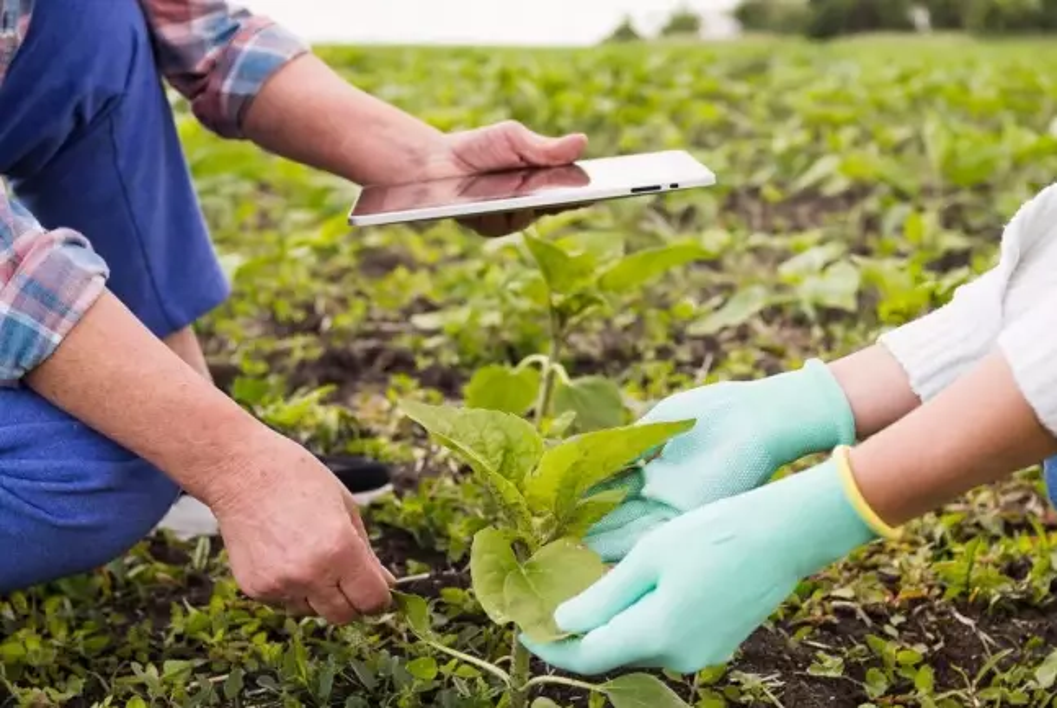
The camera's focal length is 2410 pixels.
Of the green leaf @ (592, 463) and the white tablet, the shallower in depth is the green leaf.
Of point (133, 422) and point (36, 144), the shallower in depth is point (133, 422).
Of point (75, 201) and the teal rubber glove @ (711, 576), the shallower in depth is the teal rubber glove @ (711, 576).
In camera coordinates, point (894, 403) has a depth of one hundred fifty centimetres.
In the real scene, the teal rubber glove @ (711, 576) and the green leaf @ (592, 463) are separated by eleven centimetres, point to point.
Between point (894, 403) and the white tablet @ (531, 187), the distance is thirty-two centimetres.
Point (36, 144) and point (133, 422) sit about thirty-one centimetres from each other.
